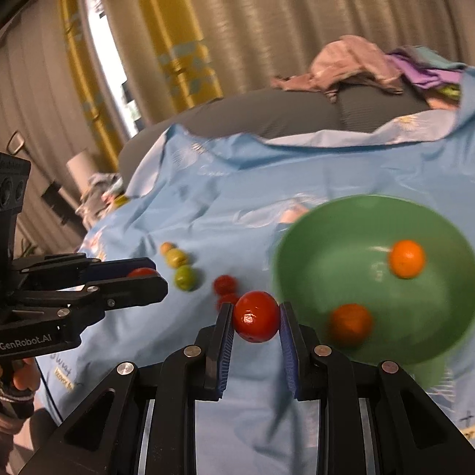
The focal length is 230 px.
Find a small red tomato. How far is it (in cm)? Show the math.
Position in the image: (256, 312)
Endpoints: (255, 342), (257, 290)
Size in the image = √((257 − 255)² + (342 − 290)²) = 52 px
True size ≈ 2.6 cm
Distance from the camera = focal length × true size ÷ size in the image = 230 × 2.6 ÷ 52 = 11.5 cm
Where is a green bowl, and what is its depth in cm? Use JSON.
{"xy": [331, 256], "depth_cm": 26.9}
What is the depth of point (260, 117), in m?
0.529
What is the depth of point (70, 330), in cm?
7.2
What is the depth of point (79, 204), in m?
1.180
